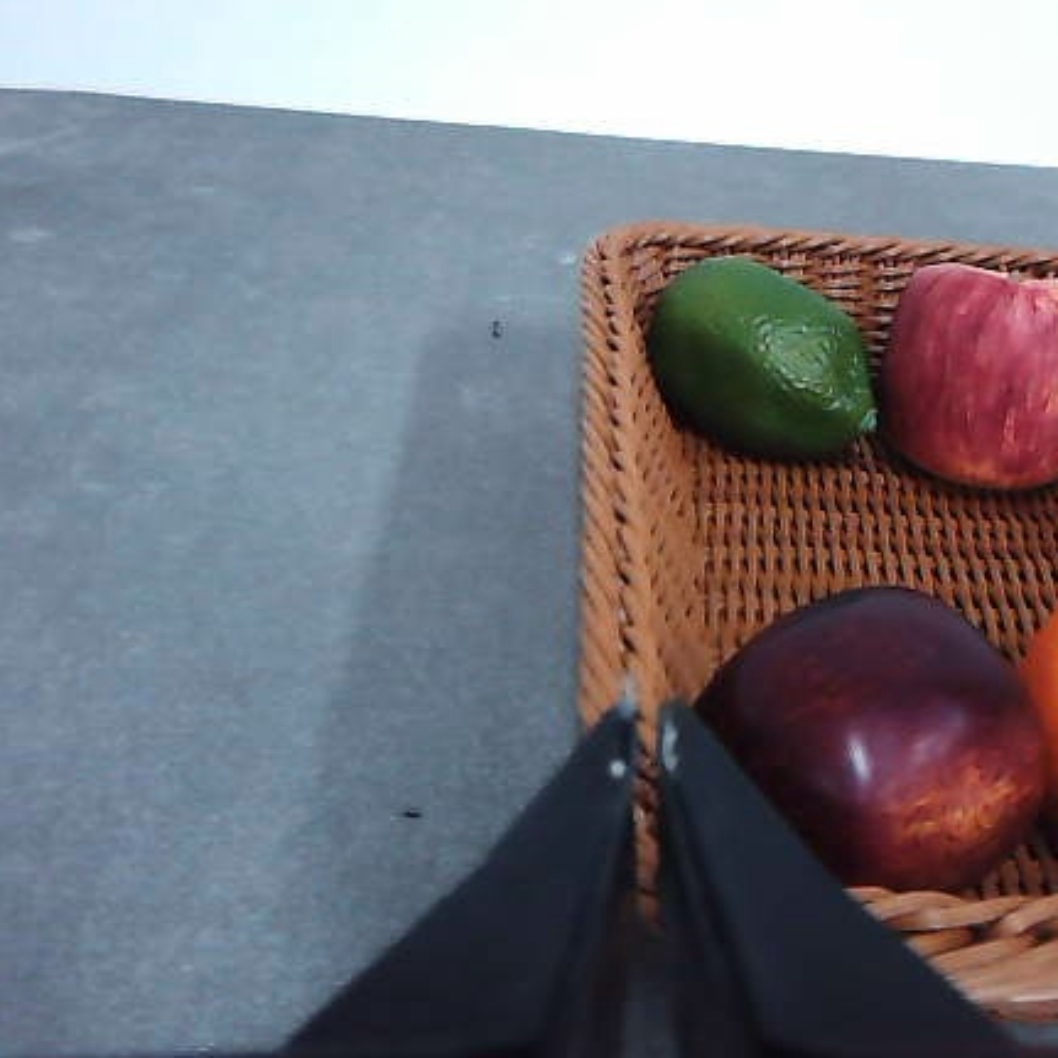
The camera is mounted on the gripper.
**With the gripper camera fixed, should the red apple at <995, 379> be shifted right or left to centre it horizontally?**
left

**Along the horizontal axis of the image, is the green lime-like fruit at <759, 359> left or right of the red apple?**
left

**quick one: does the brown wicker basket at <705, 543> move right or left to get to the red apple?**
right

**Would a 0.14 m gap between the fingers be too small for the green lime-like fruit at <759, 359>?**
nope

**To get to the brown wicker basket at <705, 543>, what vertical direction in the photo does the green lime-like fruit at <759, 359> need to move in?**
down

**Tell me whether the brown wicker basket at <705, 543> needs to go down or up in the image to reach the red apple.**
up

